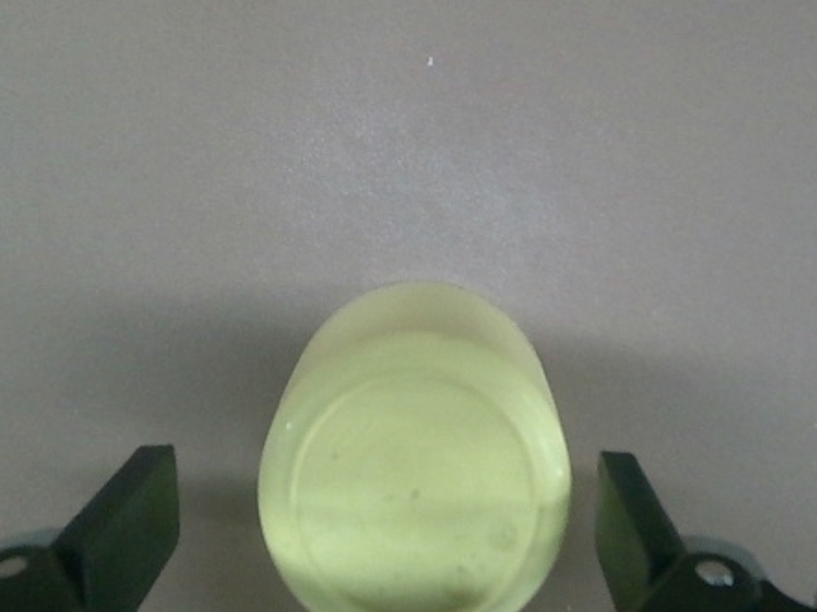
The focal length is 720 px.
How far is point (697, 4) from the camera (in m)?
0.22
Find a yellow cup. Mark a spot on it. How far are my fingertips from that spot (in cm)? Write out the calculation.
Where the fingertips would meet: at (393, 470), depth ~ 16.4 cm
Yellow cup: at (418, 474), depth ~ 12.6 cm
Ahead = object depth - fingertip depth = 12.6 - 16.4 = -3.8 cm
Right of the fingertips ~ 0.7 cm
Down from the fingertips ~ -1.3 cm
Distance = sqrt(ahead**2 + right**2 + down**2) = sqrt((-3.8)**2 + 0.7**2 + (-1.3)**2) = 4.1 cm
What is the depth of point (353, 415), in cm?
12.8
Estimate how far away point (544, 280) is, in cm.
21.1
